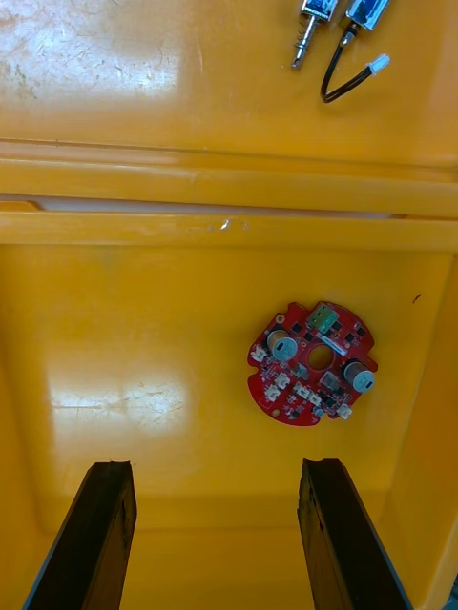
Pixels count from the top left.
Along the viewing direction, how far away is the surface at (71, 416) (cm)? 27.4 cm
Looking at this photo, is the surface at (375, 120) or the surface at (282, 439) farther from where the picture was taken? The surface at (282, 439)
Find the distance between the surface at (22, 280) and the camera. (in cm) 23.3 cm
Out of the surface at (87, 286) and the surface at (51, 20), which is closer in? The surface at (51, 20)
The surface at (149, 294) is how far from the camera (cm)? 24.1 cm
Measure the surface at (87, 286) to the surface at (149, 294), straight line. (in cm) 3.9 cm
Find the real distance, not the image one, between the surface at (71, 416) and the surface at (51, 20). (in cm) 24.5 cm
